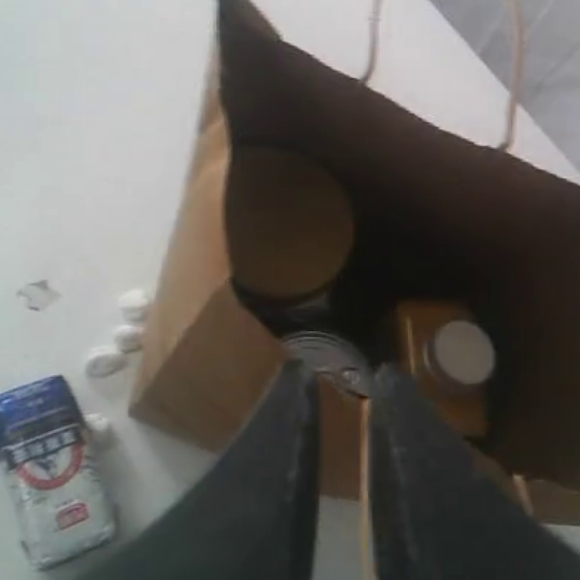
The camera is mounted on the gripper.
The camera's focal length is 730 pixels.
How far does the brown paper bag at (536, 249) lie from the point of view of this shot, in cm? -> 42.6 centimetres
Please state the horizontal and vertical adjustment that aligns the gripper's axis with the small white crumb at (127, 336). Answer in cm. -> 14.1 centimetres left, then 17.2 centimetres down
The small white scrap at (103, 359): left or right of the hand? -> left
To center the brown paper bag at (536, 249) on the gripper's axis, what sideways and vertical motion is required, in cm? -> 11.9 centimetres right, then 8.7 centimetres down
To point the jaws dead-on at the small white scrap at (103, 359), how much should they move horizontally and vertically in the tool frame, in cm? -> 15.4 centimetres left, then 18.2 centimetres down
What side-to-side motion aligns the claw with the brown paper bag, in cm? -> 11.9 centimetres right
